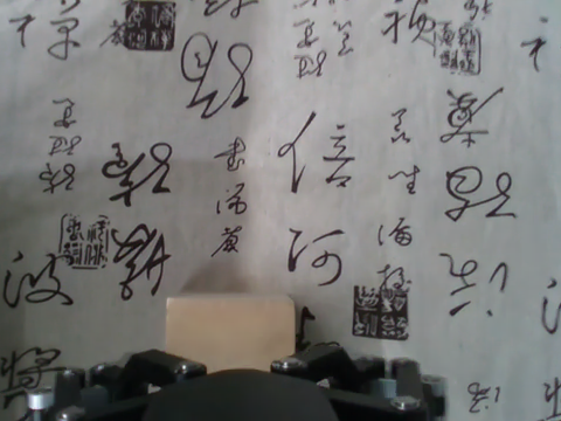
<question>Does the camera see the wooden cube @ (229, 325) at a greater distance than the surface at (203, 269)? Write 1 for yes and 0 for no.</question>
<answer>0</answer>
<question>Distance of the wooden cube @ (229, 325) relative to the surface at (504, 309)?</question>
<answer>approx. 16.6 cm</answer>
<question>Could you estimate how far the surface at (120, 176) is from the camera?</question>
<answer>approx. 30.1 cm</answer>
